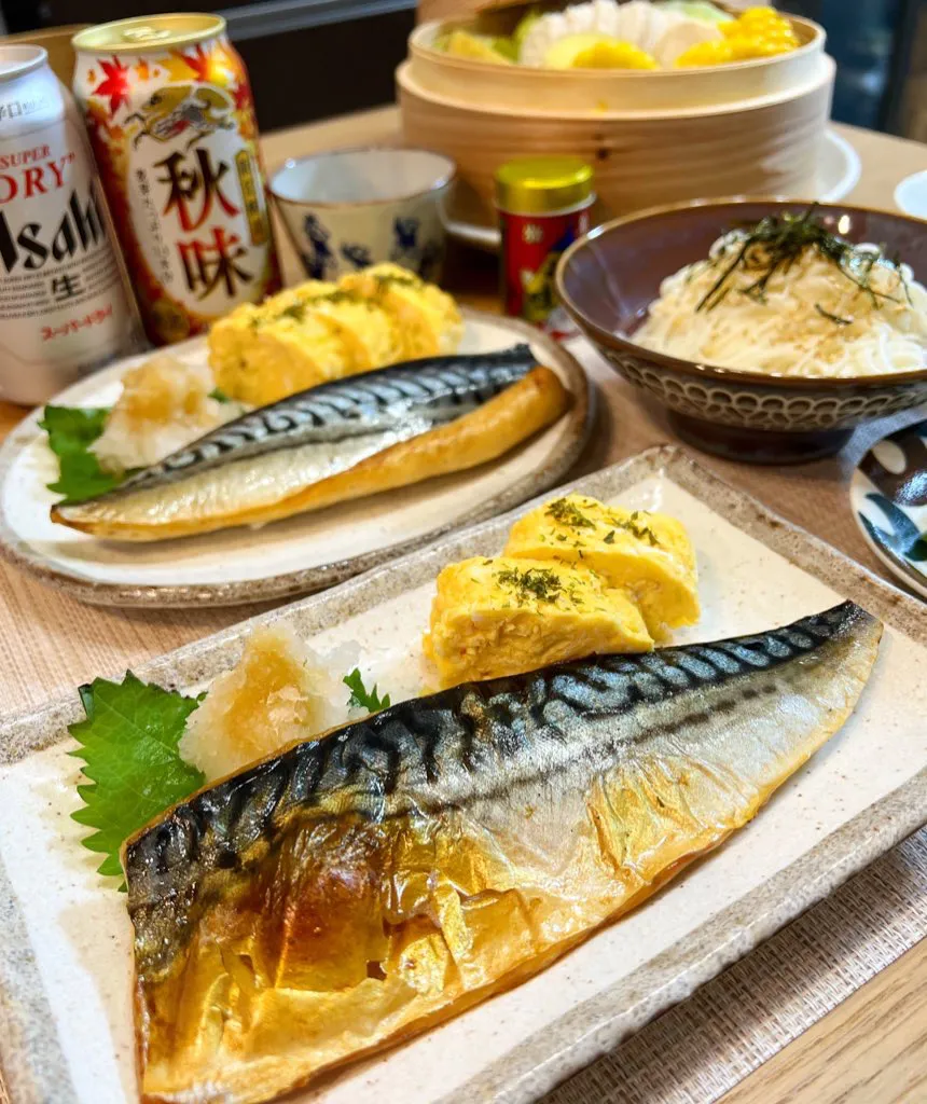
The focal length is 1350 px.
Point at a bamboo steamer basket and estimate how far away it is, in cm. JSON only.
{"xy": [630, 145], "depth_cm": 63.5}
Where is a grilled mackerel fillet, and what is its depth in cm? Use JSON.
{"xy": [334, 447], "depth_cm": 52.1}
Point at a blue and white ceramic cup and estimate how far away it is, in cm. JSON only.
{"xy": [365, 209], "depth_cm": 61.0}
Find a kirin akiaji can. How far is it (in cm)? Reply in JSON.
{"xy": [178, 167], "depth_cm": 57.3}
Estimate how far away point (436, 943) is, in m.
0.377
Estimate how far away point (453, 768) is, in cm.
39.4
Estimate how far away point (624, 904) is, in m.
0.384
